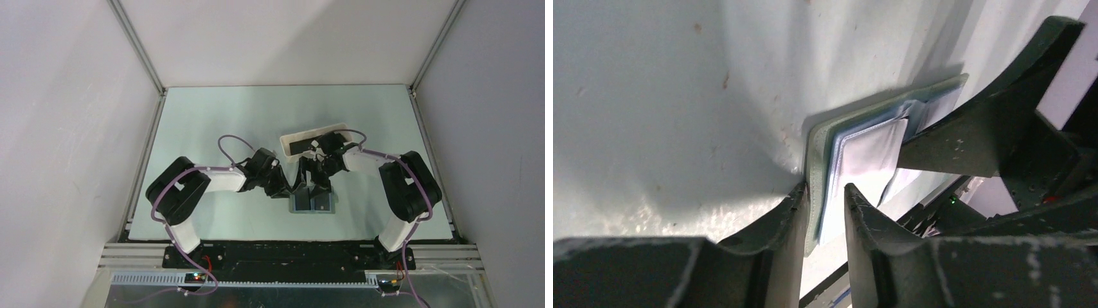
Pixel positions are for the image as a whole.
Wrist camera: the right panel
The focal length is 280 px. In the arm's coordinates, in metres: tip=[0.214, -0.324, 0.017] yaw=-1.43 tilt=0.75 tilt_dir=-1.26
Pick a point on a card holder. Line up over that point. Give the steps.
Card holder: pixel (820, 160)
Where the gripper would land: (818, 184)
Offset right in the picture ~ 0.002 m
Offset up in the picture ~ 0.015 m
Picture right, in the arm's axes = (cos(yaw), sin(yaw)) = (cos(-1.43), sin(-1.43)) = (0.140, -0.990)
Picture up, in the arm's axes = (-sin(yaw), cos(yaw)) = (0.990, 0.140)
Move = offset right * picture right + offset up * picture up = 0.002 * (0.140, -0.990) + 0.015 * (0.990, 0.140) = (0.015, 0.000) m
Target = tip + move = (0.214, -0.324) + (0.015, 0.000) = (0.229, -0.324) m
Distance to move = sqrt(0.015**2 + 0.000**2) = 0.015 m
Lined up before moving (within 0.02 m)? 0.015 < 0.02, so yes
